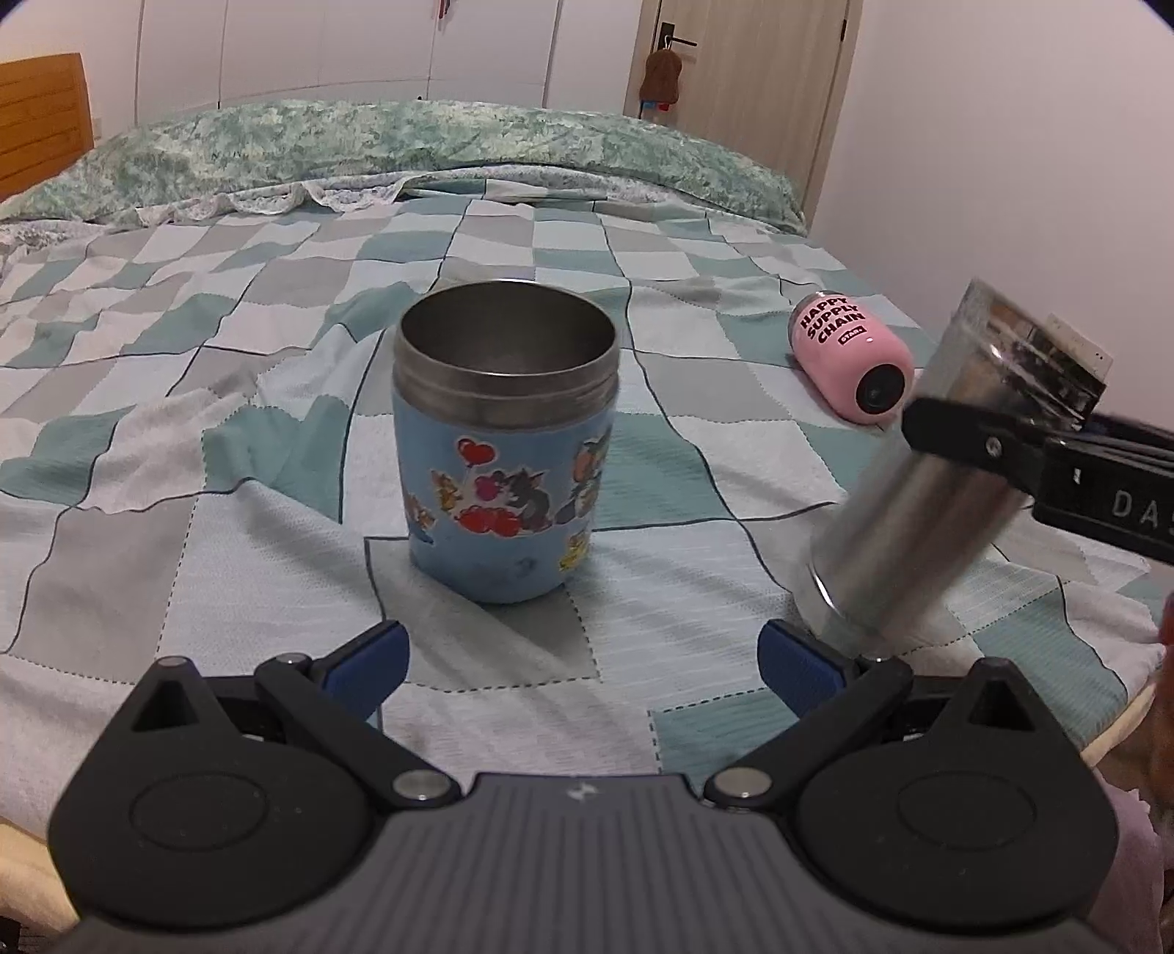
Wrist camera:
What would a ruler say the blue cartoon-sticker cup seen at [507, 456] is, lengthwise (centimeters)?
About 13.0 centimeters
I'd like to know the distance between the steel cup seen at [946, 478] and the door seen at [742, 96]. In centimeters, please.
About 227.2 centimeters
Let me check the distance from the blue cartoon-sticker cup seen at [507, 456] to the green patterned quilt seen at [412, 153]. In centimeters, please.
About 86.5 centimeters
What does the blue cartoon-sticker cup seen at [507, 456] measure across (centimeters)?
About 7.5 centimeters
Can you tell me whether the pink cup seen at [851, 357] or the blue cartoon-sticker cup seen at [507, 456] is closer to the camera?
The blue cartoon-sticker cup
